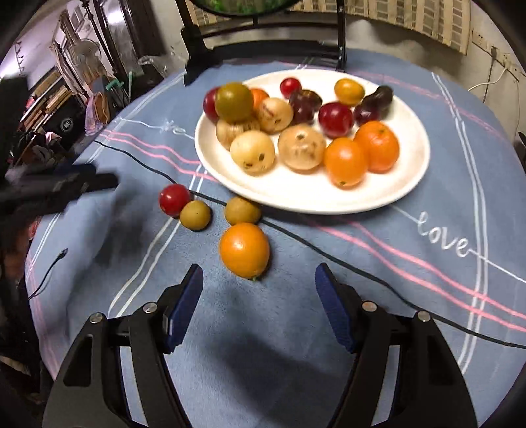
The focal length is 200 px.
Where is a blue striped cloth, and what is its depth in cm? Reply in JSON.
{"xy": [296, 329], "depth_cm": 12.2}
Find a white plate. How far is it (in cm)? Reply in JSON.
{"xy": [329, 198], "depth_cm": 15.8}
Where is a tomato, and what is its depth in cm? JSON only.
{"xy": [174, 199], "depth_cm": 17.5}
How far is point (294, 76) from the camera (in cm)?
25.0
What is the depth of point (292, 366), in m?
0.109
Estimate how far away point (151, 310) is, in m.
0.067
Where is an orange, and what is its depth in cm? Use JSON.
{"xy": [260, 95], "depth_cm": 20.6}
